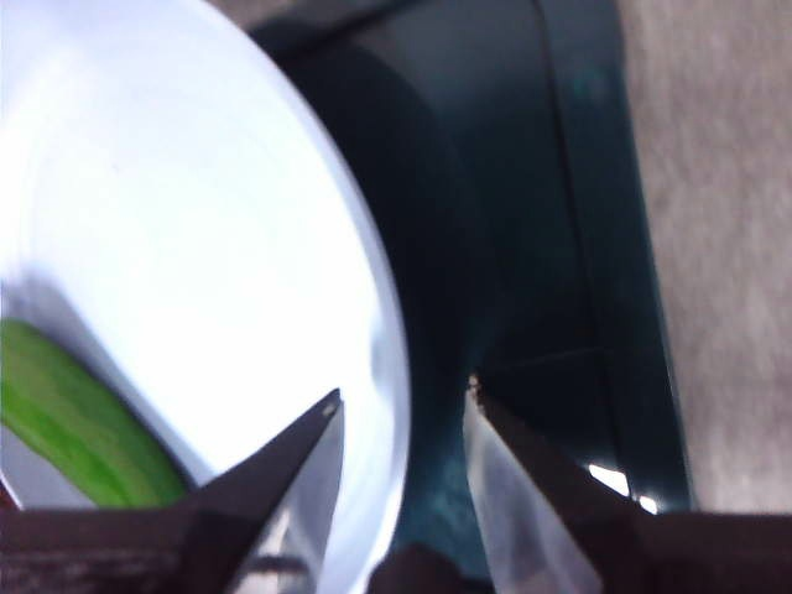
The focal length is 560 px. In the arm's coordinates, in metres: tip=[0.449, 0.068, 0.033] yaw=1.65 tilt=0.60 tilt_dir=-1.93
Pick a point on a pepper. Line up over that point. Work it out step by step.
Pepper: at (74, 427)
Going straight down, the gripper lands at: (424, 393)
Offset right in the picture ≈ -0.121 m
Offset up in the picture ≈ -0.028 m
Picture right, in the arm's axes = (cos(yaw), sin(yaw)) = (cos(1.65), sin(1.65)) = (-0.079, 0.997)
Picture up, in the arm's axes = (-sin(yaw), cos(yaw)) = (-0.997, -0.079)
Move = offset right · picture right + offset up · picture up = -0.121 · (-0.079, 0.997) + (-0.028) · (-0.997, -0.079) = (0.037, -0.118) m
Target = tip + move = (0.449, 0.068) + (0.037, -0.118) = (0.486, -0.050) m
Length of the move = √(0.037² + (-0.118)²) = 0.124 m
Lined up before moving (within 0.02 m)? 0.124 ≥ 0.02, so no
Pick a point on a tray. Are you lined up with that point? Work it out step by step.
Tray: at (546, 248)
Going straight down, the gripper lands at: (424, 393)
Offset right in the picture ≈ 0.029 m
Offset up in the picture ≈ 0.038 m
Picture right, in the arm's axes = (cos(yaw), sin(yaw)) = (cos(1.65), sin(1.65)) = (-0.079, 0.997)
Picture up, in the arm's axes = (-sin(yaw), cos(yaw)) = (-0.997, -0.079)
Move = offset right · picture right + offset up · picture up = 0.029 · (-0.079, 0.997) + 0.038 · (-0.997, -0.079) = (-0.040, 0.026) m
Target = tip + move = (0.449, 0.068) + (-0.040, 0.026) = (0.409, 0.094) m
Length of the move = √((-0.040)² + 0.026²) = 0.048 m
Lined up (within 0.02 m)? 0.048 ≥ 0.02, so no
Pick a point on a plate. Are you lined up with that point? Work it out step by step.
Plate: at (187, 248)
Going straight down, the gripper lands at: (424, 393)
Offset right in the picture ≈ -0.083 m
Offset up in the picture ≈ 0.034 m
Picture right, in the arm's axes = (cos(yaw), sin(yaw)) = (cos(1.65), sin(1.65)) = (-0.079, 0.997)
Picture up, in the arm's axes = (-sin(yaw), cos(yaw)) = (-0.997, -0.079)
Move = offset right · picture right + offset up · picture up = -0.083 · (-0.079, 0.997) + 0.034 · (-0.997, -0.079) = (-0.027, -0.085) m
Target = tip + move = (0.449, 0.068) + (-0.027, -0.085) = (0.422, -0.017) m
Length of the move = √((-0.027)² + (-0.085)²) = 0.089 m
Lined up (within 0.02 m)? 0.089 ≥ 0.02, so no
